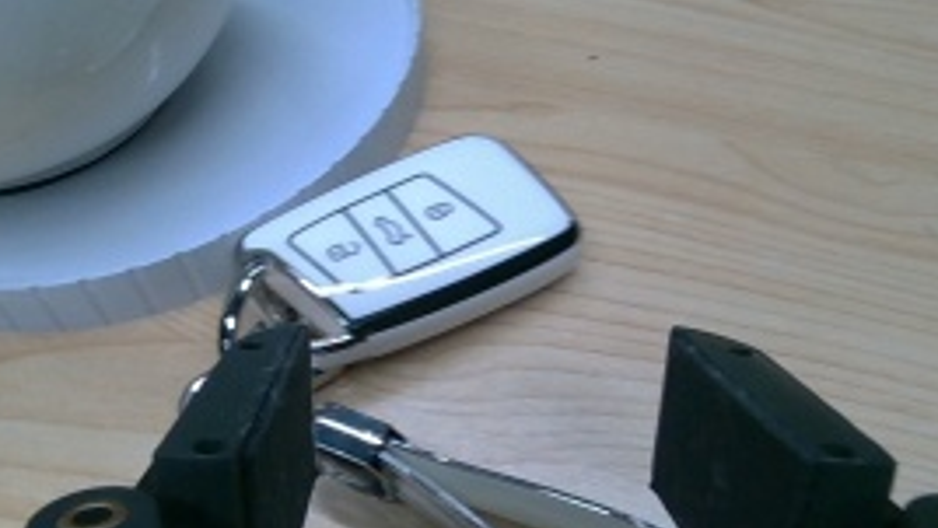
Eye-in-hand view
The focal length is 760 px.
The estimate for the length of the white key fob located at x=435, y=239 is 0.07 m.
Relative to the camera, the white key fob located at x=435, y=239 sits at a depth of 0.15 m.
